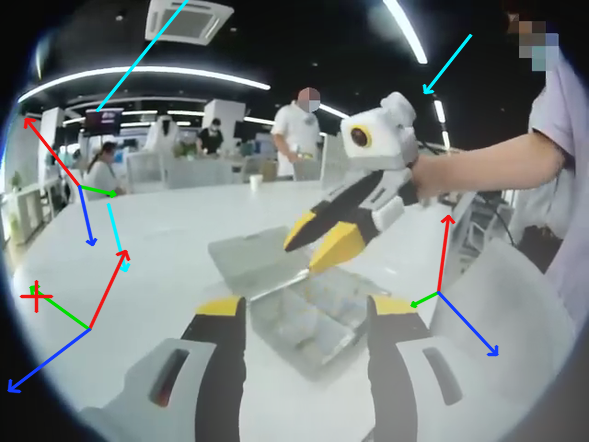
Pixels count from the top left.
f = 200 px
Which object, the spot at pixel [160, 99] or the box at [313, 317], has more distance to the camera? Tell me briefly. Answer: It's the spot at pixel [160, 99].
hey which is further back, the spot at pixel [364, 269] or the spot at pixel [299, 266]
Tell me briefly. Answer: It would be the spot at pixel [364, 269].
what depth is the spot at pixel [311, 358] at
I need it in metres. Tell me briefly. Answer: The spot at pixel [311, 358] sits about 0.184 m away.
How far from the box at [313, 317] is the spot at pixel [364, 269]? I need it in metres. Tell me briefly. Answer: Just about 0.227 m.
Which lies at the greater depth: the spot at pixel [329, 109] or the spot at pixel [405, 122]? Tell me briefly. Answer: That's the spot at pixel [329, 109].
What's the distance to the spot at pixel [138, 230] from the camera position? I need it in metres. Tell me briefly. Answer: 0.413 m, roughly.
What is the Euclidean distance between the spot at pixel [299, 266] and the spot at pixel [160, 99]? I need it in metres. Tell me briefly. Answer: Straight line: 6.176 m.
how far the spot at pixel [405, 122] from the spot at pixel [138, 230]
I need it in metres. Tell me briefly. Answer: Somewhere around 0.641 m.
